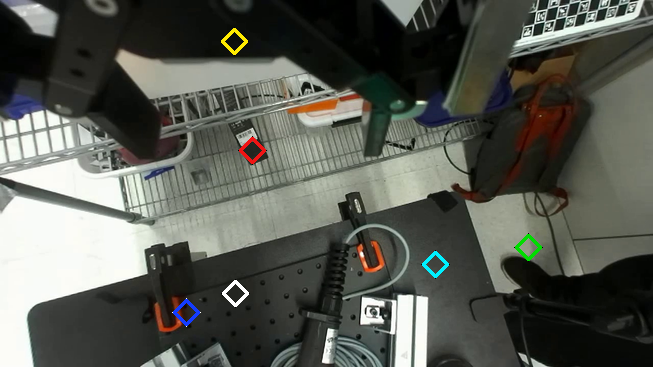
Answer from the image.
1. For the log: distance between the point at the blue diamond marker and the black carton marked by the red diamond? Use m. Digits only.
0.730
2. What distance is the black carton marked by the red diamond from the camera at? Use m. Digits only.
1.182
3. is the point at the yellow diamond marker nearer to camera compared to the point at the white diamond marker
Yes.
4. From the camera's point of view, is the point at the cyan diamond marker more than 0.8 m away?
No.
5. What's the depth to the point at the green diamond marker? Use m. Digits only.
1.544
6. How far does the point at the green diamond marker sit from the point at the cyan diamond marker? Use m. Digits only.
1.206
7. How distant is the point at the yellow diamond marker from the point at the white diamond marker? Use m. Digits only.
0.480
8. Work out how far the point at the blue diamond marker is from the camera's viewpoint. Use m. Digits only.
0.508
